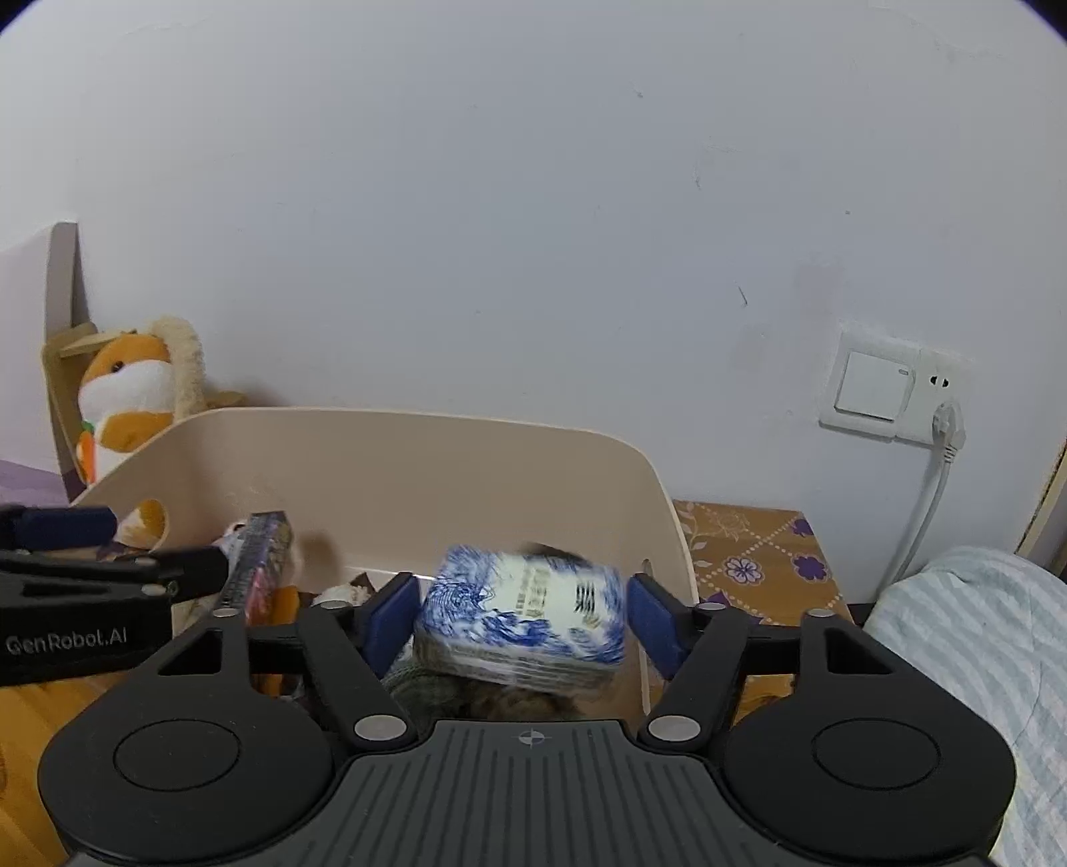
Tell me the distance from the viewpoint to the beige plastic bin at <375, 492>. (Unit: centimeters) About 29.9 centimeters.
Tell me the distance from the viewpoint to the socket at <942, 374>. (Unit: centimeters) About 33.0 centimeters.
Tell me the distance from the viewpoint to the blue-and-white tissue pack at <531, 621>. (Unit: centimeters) About 12.3 centimeters.
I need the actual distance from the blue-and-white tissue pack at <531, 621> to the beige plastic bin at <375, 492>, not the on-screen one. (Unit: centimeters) About 20.2 centimeters.
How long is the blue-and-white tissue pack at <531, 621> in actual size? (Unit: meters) About 0.053 meters.
